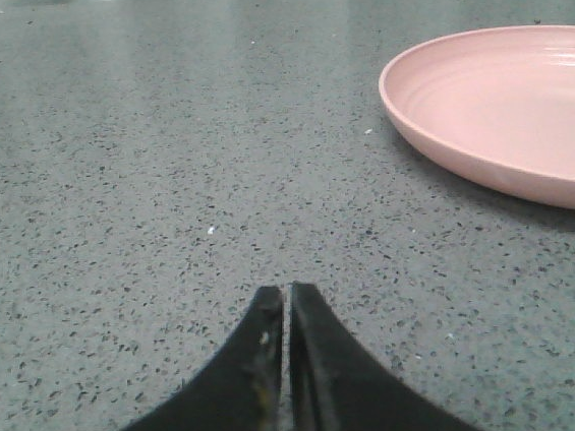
<question>What depth would a depth sensor at the camera report for the spot at x=513, y=76 (millimeters)?</question>
<answer>It's about 324mm away.</answer>
<question>Who's farther from the camera here, the spot at x=193, y=149 or the spot at x=191, y=227?</question>
<answer>Probably the spot at x=193, y=149.</answer>
<question>Which is farther out, the spot at x=282, y=67 or the spot at x=69, y=9?</question>
<answer>Looks like the spot at x=69, y=9.</answer>
<question>What distance separates the spot at x=69, y=9 from the spot at x=237, y=362 (millimeters)?</question>
<answer>Estimated: 622mm.</answer>
<question>How far does the spot at x=406, y=340 lie from the point of view of this shot (millimeters)?</question>
<answer>About 167mm from the camera.</answer>
<question>what is distance of the spot at x=237, y=362 to the camera
(Unit: millimeters)</question>
<answer>Around 78mm.</answer>
